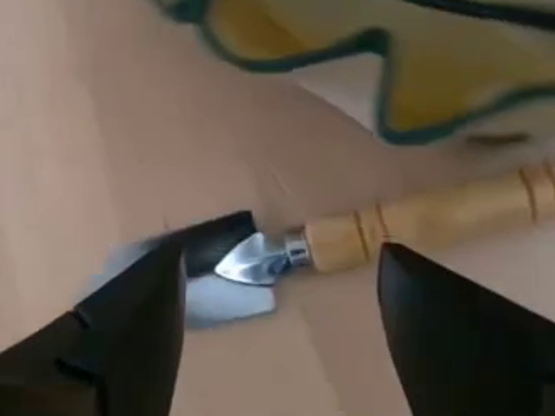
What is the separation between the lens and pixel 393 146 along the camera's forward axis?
185 mm

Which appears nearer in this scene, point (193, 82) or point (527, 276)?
point (527, 276)

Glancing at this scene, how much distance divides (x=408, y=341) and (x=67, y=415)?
6.1 centimetres

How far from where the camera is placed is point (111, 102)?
19.8cm

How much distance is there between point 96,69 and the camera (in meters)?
0.200

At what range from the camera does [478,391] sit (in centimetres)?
7.4

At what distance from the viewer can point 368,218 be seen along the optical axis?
0.182 meters

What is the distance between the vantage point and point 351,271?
18.1cm

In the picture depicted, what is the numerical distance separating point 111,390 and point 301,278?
0.403 feet

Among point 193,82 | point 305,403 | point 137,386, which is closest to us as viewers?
point 137,386

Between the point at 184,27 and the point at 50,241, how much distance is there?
94mm

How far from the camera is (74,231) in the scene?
7.52 inches

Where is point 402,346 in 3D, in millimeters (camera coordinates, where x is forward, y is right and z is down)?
(97, 21, 24)

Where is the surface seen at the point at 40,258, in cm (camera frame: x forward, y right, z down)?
(19.1, -8.5, 1.8)

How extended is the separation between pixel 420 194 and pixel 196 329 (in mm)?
87

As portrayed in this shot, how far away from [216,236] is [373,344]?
0.201 ft

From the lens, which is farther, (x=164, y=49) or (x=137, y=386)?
(x=164, y=49)

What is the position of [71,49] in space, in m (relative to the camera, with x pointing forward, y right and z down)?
(0.203, -0.081, -0.062)

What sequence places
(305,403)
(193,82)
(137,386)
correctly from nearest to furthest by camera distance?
(137,386)
(305,403)
(193,82)

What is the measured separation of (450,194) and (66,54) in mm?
151

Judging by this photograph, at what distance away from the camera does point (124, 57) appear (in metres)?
0.200

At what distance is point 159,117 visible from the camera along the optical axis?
195mm

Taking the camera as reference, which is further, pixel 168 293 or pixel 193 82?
pixel 193 82
